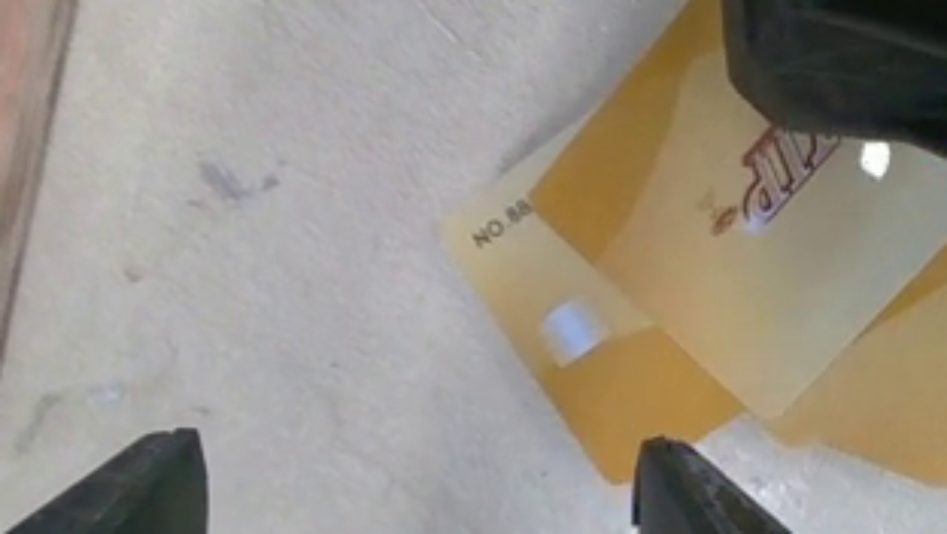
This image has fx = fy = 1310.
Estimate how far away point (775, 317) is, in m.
0.204
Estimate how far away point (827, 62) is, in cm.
15.3
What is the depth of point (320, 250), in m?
0.252
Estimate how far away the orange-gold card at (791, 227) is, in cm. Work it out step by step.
Real size ~ 5.4 cm
Endpoints: (624, 81), (884, 309)
Apparent size = sqrt((884 - 624)**2 + (309 - 81)**2) = 346 px
Depth = focal length * real size / apparent size = 1310 * 5.4 / 346 = 20.4 cm
